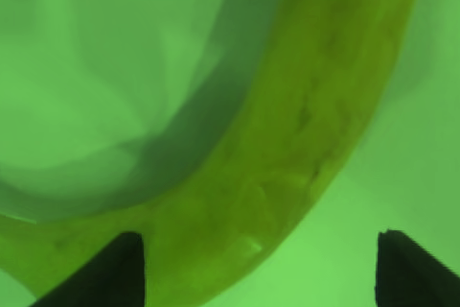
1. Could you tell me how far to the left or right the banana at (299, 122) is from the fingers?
Right: 0.9 cm.
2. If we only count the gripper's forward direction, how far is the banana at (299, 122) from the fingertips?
Approximately 0.8 cm.
